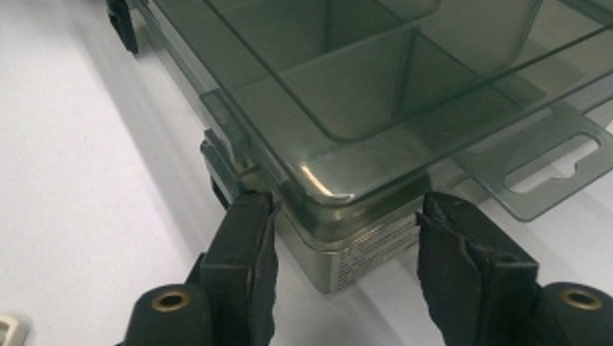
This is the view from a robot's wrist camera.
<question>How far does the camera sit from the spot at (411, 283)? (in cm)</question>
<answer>~12.7 cm</answer>
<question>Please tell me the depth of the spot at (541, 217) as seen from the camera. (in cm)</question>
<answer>~14.1 cm</answer>
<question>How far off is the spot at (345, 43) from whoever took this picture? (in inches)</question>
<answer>~6.9 in</answer>
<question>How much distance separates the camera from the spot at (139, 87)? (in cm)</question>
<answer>~18.5 cm</answer>
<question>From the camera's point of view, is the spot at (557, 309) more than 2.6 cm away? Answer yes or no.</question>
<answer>yes</answer>
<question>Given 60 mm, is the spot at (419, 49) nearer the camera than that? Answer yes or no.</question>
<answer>no</answer>
